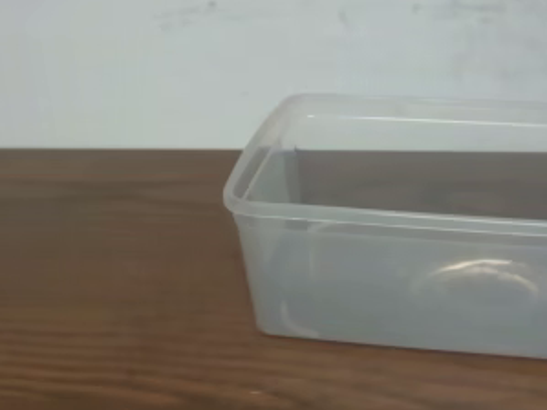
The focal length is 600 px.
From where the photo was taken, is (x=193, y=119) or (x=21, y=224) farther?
(x=193, y=119)

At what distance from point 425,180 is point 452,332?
172mm

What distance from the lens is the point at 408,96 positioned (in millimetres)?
580

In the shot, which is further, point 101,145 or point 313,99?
point 101,145

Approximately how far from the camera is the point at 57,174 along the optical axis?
0.61 metres

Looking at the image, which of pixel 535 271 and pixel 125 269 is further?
pixel 125 269

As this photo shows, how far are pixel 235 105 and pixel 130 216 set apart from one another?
0.547 feet

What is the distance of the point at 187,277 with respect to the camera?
1.414 ft

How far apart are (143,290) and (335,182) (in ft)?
0.57

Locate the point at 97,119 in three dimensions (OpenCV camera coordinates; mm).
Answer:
(-179, -87, 643)

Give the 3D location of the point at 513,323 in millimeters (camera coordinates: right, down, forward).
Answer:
(133, 66, 315)

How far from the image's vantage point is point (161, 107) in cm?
62.6

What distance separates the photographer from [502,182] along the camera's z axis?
459mm

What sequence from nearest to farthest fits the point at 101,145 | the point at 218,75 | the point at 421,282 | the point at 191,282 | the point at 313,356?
the point at 421,282
the point at 313,356
the point at 191,282
the point at 218,75
the point at 101,145

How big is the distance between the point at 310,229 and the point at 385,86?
0.32m

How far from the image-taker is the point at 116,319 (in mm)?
394

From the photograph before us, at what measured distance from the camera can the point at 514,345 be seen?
1.067ft

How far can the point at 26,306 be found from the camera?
0.41 metres

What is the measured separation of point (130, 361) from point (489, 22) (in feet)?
1.39

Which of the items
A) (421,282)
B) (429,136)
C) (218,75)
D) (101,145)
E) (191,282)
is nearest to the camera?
(421,282)

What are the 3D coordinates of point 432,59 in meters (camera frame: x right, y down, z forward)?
(0.152, -0.138, 0.560)

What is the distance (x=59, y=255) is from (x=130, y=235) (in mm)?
54

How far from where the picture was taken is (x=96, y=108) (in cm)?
63.8
